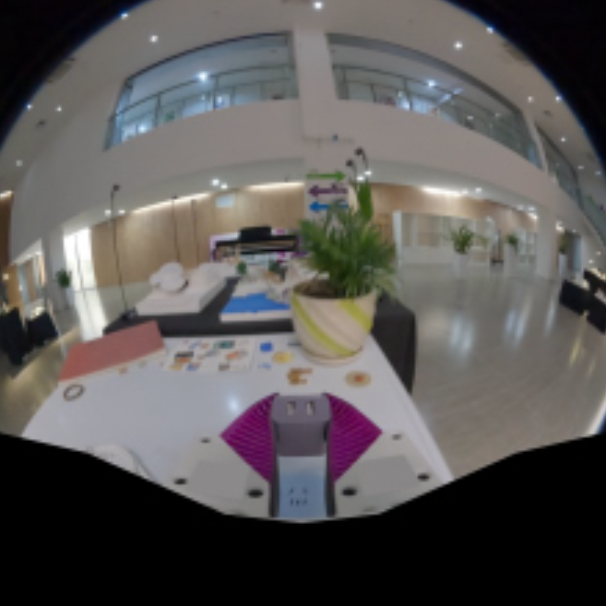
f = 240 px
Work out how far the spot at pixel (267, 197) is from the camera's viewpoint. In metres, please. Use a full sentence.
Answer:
In this image, the depth of the spot at pixel (267, 197) is roughly 4.87 m.
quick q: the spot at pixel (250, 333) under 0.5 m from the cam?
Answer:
no
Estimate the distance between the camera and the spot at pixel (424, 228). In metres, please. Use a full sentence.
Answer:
The spot at pixel (424, 228) appears at a camera distance of 5.08 m.
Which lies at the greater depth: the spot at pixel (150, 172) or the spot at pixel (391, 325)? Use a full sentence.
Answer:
In this photo, of the spot at pixel (150, 172) and the spot at pixel (391, 325), the more distant one is the spot at pixel (150, 172).
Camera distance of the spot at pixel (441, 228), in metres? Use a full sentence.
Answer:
Looking through the camera, the spot at pixel (441, 228) is about 5.06 m away.
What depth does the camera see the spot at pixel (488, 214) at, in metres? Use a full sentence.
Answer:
The z-distance from the camera to the spot at pixel (488, 214) is 4.93 m.
